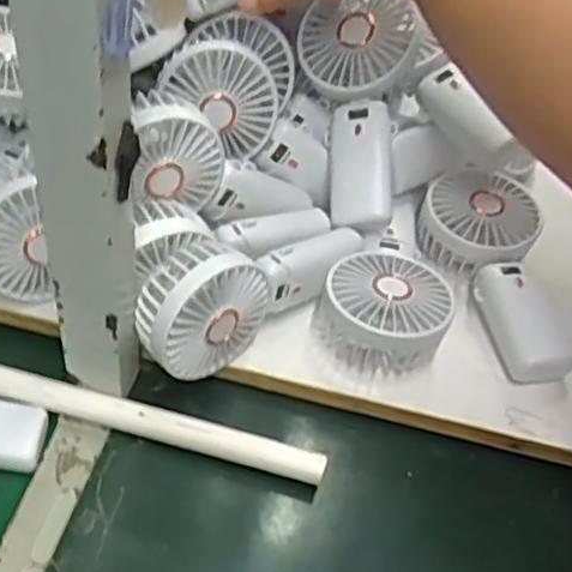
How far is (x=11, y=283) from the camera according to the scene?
50.4cm

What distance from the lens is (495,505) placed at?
495 millimetres

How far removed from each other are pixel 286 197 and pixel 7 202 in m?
0.204

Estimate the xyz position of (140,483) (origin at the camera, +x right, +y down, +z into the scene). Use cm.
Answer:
(-9.3, 12.7, 46.0)

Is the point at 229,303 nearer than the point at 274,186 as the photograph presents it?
Yes

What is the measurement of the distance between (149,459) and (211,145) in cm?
21.0

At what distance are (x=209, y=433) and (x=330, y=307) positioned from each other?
0.390 feet

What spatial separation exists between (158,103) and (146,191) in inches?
2.16

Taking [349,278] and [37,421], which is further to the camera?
[349,278]

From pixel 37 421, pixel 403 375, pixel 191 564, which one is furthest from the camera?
pixel 403 375

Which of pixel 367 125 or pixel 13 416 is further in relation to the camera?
pixel 367 125

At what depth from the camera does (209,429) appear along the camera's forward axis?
1.558 feet

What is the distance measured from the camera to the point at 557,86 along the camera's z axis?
0.446m

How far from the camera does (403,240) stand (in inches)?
22.85

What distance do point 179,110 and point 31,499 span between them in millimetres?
261

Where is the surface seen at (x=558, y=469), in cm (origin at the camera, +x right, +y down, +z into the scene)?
(18.2, 12.5, 51.5)

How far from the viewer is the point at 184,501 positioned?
459 millimetres

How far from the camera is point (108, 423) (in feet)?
1.573

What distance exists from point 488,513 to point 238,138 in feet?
1.039

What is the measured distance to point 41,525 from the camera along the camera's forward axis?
1.436 ft

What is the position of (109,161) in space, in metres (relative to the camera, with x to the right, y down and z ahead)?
(-0.084, -0.058, 0.356)

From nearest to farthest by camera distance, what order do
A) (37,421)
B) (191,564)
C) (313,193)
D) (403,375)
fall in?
(191,564), (37,421), (403,375), (313,193)

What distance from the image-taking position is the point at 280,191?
1.895ft
